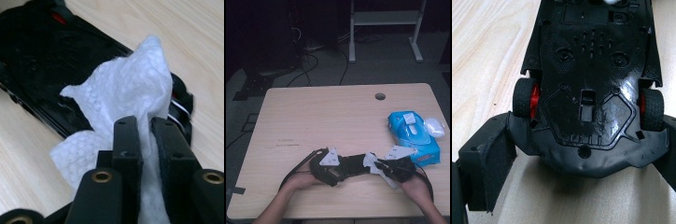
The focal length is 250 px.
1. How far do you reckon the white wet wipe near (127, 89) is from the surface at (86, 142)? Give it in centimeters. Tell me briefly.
2.5 centimeters or so.
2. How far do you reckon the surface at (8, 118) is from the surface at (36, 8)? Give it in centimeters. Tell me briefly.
7.8 centimeters or so.
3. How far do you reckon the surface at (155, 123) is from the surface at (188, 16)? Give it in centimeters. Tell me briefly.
17.6 centimeters or so.
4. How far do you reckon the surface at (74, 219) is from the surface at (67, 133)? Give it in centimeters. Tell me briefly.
6.8 centimeters or so.
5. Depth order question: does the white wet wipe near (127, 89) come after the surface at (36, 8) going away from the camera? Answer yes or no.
no
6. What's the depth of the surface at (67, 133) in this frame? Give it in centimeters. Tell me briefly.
Looks like 11.8 centimeters.
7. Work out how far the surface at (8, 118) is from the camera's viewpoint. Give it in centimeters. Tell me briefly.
Estimated at 16.4 centimeters.
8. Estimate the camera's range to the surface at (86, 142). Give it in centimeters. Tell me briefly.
9.1 centimeters, roughly.
